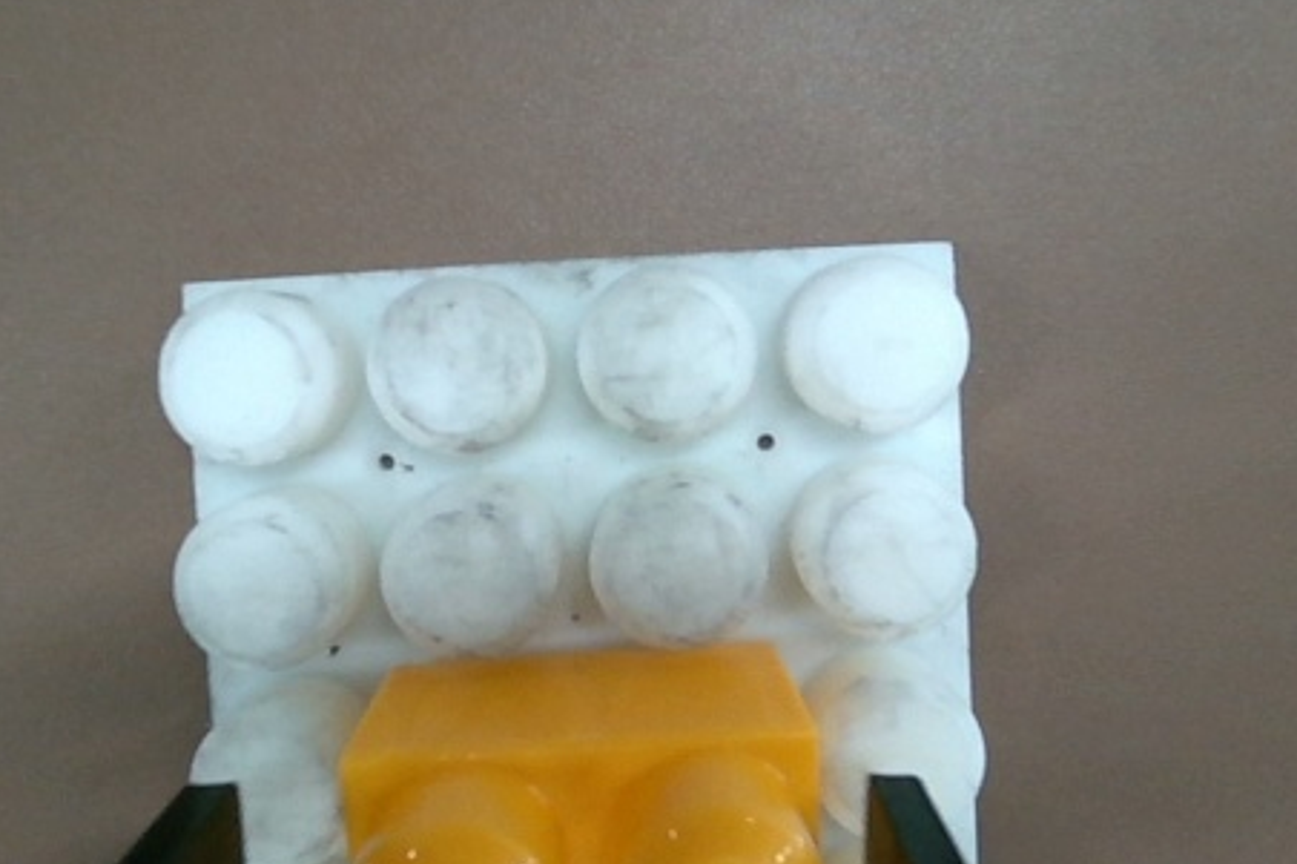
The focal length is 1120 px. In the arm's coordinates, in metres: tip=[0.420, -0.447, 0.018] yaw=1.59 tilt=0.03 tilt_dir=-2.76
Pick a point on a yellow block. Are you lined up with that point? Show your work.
Yellow block: pixel (578, 836)
Where the gripper would land: (558, 806)
Offset right in the image ≈ 0.004 m
Offset up in the image ≈ 0.005 m (measured in the arm's xy plane; from this camera angle, the point appears below the landing spot)
Image right, in the arm's axes = (cos(yaw), sin(yaw)) = (cos(1.59), sin(1.59)) = (-0.019, 1.000)
Image up, in the arm's axes = (-sin(yaw), cos(yaw)) = (-1.000, -0.019)
Move = offset right × image right + offset up × image up = 0.004 × (-0.019, 1.000) + 0.005 × (-1.000, -0.019) = (-0.005, 0.004) m
New position = tip + move = (0.420, -0.447) + (-0.005, 0.004) = (0.415, -0.443) m
Length of the move = √((-0.005)² + 0.004²) = 0.006 m
Lined up (within 0.02 m)? 0.006 < 0.02, so yes
